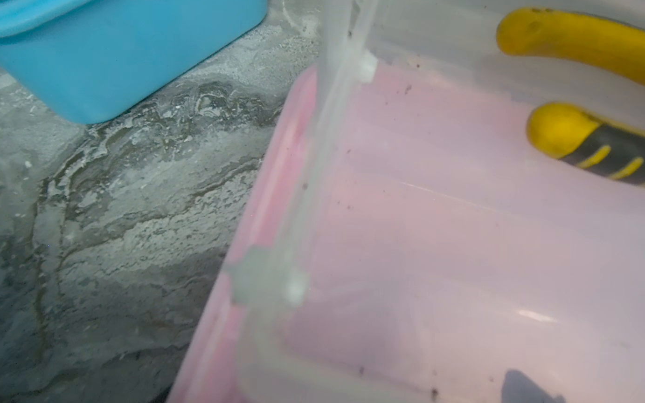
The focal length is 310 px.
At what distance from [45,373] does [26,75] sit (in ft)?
0.385

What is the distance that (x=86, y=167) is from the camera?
0.559 feet

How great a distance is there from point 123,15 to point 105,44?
1.6cm

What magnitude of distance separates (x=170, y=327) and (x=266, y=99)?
12.2 cm

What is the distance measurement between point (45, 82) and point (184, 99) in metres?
0.058

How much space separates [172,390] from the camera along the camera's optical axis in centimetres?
8.9

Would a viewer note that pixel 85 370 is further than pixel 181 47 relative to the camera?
No

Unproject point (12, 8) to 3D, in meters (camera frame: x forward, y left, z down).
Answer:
(0.127, 0.116, -0.069)

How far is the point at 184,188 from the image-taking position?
168 mm

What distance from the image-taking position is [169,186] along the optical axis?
0.168 meters

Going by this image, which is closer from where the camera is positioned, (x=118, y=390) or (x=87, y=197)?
(x=118, y=390)

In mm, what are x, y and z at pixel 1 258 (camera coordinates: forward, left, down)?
(155, 139, 23)

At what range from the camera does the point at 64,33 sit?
14.1 cm

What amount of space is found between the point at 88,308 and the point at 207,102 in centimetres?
10.9

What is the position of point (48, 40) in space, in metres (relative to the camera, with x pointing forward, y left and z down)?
(0.140, 0.113, -0.063)

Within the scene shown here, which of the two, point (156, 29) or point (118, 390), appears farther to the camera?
point (156, 29)

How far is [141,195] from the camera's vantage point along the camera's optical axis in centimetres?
16.6

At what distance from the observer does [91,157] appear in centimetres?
17.2

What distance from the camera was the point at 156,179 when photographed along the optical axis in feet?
0.554

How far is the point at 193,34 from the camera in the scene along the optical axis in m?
0.184

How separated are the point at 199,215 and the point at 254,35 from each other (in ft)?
0.381
